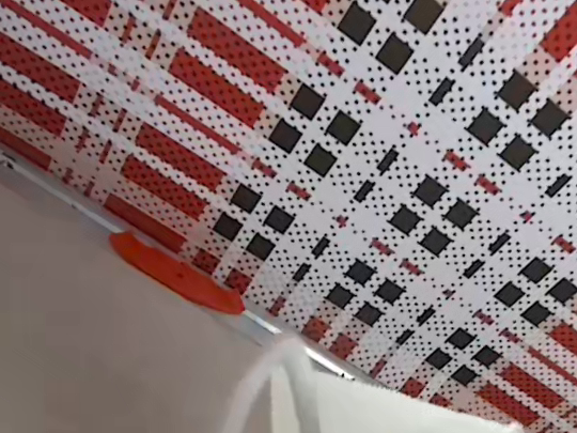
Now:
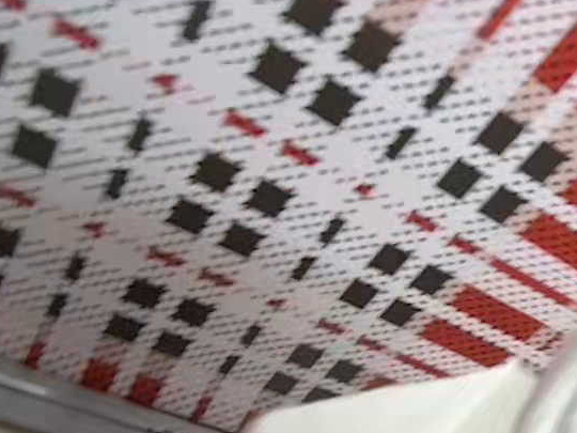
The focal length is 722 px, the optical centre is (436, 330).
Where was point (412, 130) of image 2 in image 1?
[568, 178]
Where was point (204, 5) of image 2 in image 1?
[449, 83]
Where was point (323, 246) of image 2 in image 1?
[490, 254]
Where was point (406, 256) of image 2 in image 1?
[549, 269]
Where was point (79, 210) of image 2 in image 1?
[335, 206]
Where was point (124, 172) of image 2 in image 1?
[371, 184]
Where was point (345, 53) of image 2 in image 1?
[531, 121]
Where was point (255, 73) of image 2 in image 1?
[470, 128]
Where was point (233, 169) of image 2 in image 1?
[441, 190]
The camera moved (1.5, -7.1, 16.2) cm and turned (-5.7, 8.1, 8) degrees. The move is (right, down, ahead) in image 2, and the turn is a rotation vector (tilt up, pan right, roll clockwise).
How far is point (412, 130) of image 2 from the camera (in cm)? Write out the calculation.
In image 1: (568, 178)
Lens distortion: small, but non-square pixels can throw off triangulation
Depth by eye ≈ 37.1 cm
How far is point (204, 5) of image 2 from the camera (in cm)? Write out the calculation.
In image 1: (449, 83)
Lens distortion: small, but non-square pixels can throw off triangulation
Depth by eye ≈ 31.5 cm
